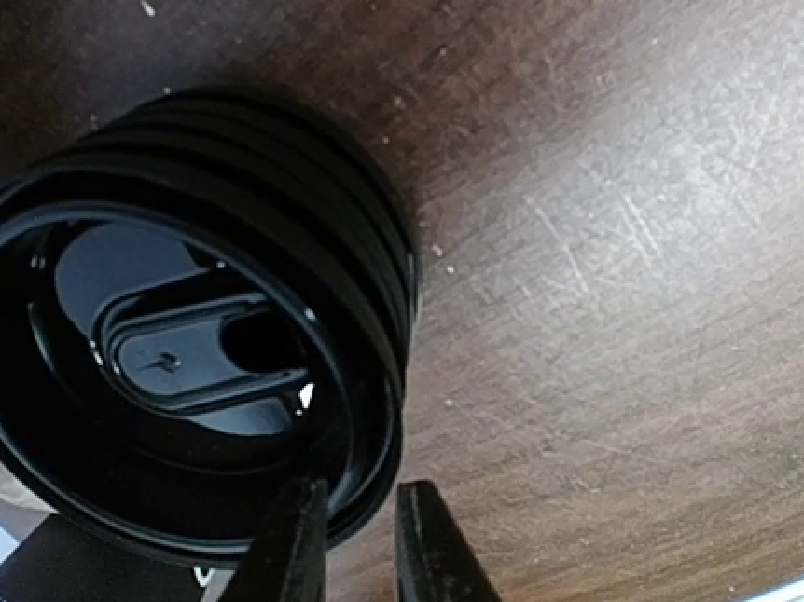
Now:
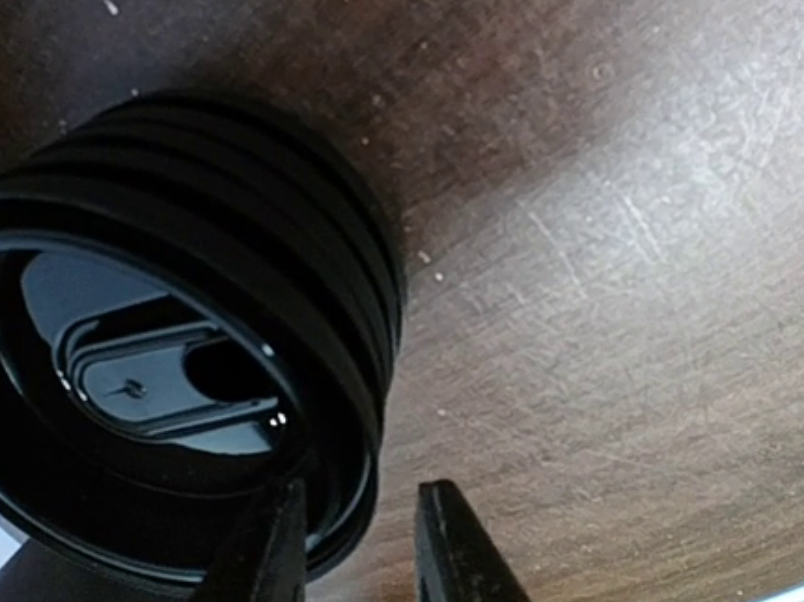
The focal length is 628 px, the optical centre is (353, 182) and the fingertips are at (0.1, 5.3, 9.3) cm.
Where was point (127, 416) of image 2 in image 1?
[158, 390]
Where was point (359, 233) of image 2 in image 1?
[383, 220]
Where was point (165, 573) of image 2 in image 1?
[187, 544]
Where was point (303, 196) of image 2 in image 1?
[333, 185]
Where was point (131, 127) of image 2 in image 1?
[171, 116]
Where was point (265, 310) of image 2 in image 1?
[312, 275]
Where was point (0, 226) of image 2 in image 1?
[60, 198]
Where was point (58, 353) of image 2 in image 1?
[94, 328]
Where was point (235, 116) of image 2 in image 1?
[266, 113]
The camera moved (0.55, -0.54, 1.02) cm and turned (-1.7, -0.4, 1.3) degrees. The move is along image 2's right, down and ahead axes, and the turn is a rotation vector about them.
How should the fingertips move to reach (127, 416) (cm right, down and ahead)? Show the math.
Match in image 1: (158, 390)
Lens distortion: too large to triangulate
Estimated depth ≈ 11.6 cm
Right of the camera ≈ -4.6 cm
Down from the camera ≈ 4.8 cm
From the fingertips = (right, down, depth) − fingertips = (-4.6, 4.8, 11.6) − (0.1, 5.3, 9.3) = (-4.7, -0.5, 2.3) cm
Would the fingertips close on that exact spot? no
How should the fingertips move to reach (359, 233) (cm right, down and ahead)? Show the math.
Match in image 1: (383, 220)
Lens distortion: small
Without the rotation = (383, 220) rotated by (1.7, 0.4, -1.3) degrees = (388, 201)
Disparity in y = 201 − 233 = -32 px
Pixels from centre = 201 − 182 = 19 px
Depth = (focal length × move down − pixels from centre × move ahead) ÷ disparity = (628 × (-0.54) − 19 × 1.02) ÷ (-32) = (-339.12 − 19.38) ÷ (-32) = -358.5 ÷ (-32) = 11.2 cm
Right of the camera = (x − centre x) × depth ÷ focal length = (359 − 353) × 11.2 ÷ 628 = 0.1 cm
Down from the camera = (y − centre y) × depth ÷ focal length = (233 − 182) × 11.2 ÷ 628 = 0.9 cm
From the fingertips = (right, down, depth) − fingertips = (0.1, 0.9, 11.2) − (0.1, 5.3, 9.3) = (0.0, -4.4, 1.9) cm
Would the fingertips close on that exact spot? no
